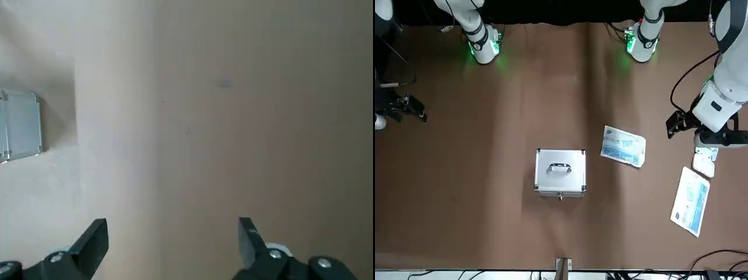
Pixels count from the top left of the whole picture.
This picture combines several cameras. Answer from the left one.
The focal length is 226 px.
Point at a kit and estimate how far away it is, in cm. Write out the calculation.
Location: (20, 124)
Edge pixels: (21, 91), (21, 158)
Size in the image = 158 - 91 = 67 px
Real size: about 15.6 cm
Distance from the camera = focal length * real size / size in the image = 226 * 15.6 / 67 = 52.6 cm
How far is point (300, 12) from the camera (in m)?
0.552
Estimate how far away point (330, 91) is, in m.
0.569
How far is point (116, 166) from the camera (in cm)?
60.6
